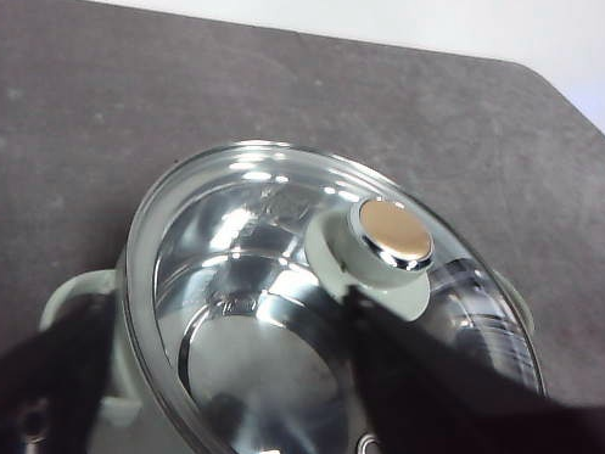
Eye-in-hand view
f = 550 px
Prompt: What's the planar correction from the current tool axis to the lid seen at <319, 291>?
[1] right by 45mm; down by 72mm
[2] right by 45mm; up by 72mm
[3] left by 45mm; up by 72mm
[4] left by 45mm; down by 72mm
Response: 1

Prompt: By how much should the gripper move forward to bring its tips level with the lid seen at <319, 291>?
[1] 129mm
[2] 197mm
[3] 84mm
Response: 1

